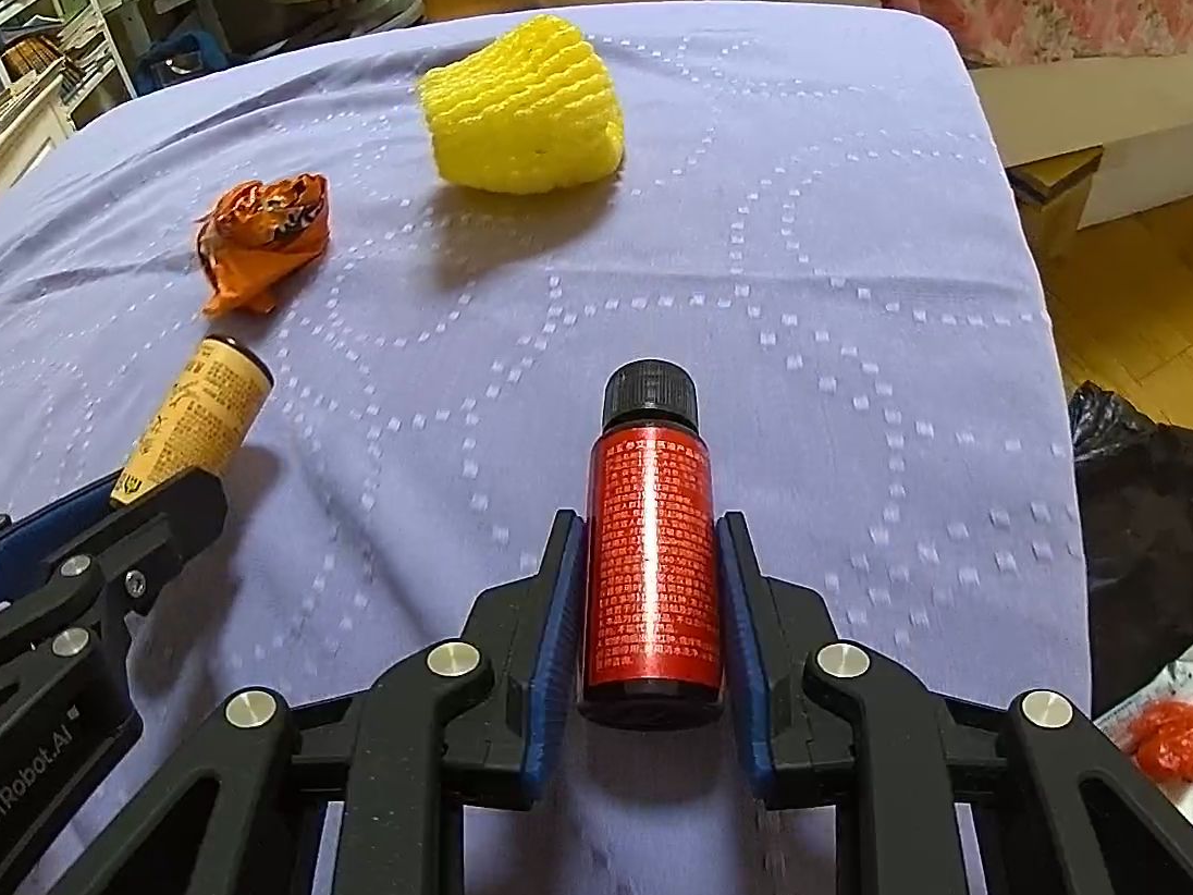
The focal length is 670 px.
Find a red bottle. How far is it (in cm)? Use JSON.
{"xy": [651, 560], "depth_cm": 10.4}
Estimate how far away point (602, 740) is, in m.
0.11
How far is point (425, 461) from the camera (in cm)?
15.6
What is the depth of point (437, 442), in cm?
16.0
